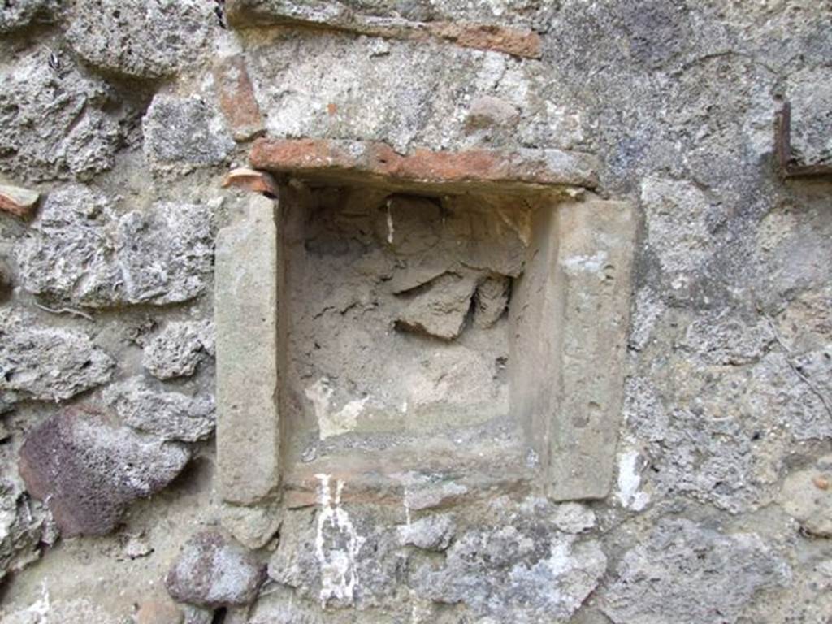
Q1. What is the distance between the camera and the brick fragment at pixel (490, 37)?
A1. Approx. 795 millimeters

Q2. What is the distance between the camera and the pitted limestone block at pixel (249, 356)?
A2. Approx. 796 millimeters

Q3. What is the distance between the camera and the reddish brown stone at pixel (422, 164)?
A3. Approx. 791 millimeters

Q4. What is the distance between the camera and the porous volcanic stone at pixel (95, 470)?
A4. Approx. 815 millimeters

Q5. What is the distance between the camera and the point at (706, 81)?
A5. Approx. 803 millimeters

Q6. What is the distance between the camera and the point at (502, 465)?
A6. Approx. 885 millimeters

